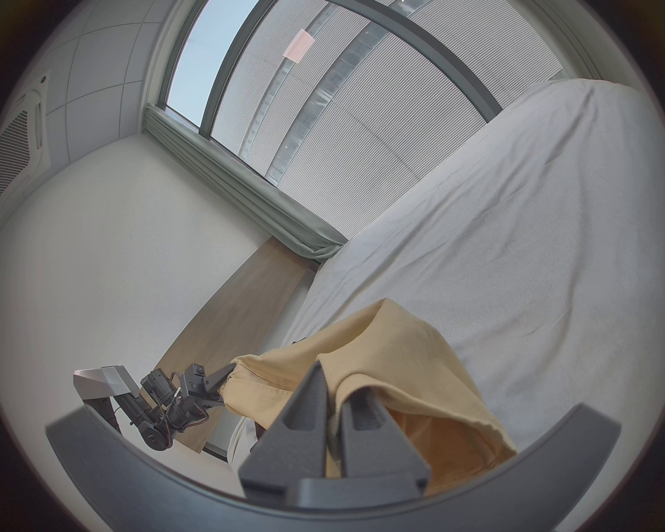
Checking: how far is the point at <247, 227> from my camera right now (m)? 1.368 m
Please determine whether the point at <348, 175> is closer to the camera than the point at <426, 287>. no
Find the distance between the point at <356, 292> and the camera. Use m. 0.643 m
How far does the camera sit from the point at <292, 102> (m)? 0.916 m
What's the camera depth reading for the point at <311, 120> (m)? 0.971 m
